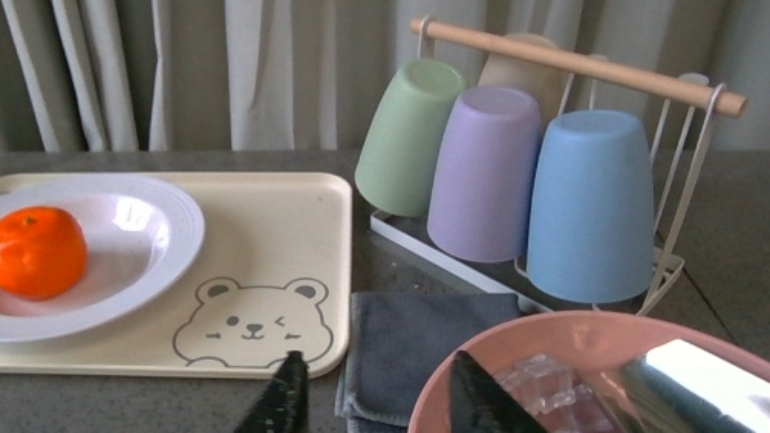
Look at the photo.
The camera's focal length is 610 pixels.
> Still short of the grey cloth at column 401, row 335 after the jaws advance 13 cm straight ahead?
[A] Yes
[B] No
[A] Yes
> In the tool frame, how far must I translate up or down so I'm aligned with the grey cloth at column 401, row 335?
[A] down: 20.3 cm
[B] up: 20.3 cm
[A] down: 20.3 cm
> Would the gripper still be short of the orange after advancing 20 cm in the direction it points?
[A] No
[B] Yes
[B] Yes
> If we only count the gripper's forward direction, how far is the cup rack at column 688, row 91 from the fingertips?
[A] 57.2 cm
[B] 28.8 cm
[B] 28.8 cm
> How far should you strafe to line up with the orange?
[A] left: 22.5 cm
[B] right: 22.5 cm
[A] left: 22.5 cm
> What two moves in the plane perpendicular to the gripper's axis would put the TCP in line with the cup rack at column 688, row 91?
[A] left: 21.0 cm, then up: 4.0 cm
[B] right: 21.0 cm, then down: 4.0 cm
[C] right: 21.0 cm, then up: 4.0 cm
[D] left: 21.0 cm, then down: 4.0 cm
[B] right: 21.0 cm, then down: 4.0 cm
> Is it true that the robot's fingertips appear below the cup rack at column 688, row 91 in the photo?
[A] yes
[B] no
[A] yes
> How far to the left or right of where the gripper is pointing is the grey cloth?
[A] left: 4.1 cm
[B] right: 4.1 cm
[B] right: 4.1 cm
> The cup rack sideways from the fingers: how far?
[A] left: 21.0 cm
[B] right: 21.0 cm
[B] right: 21.0 cm
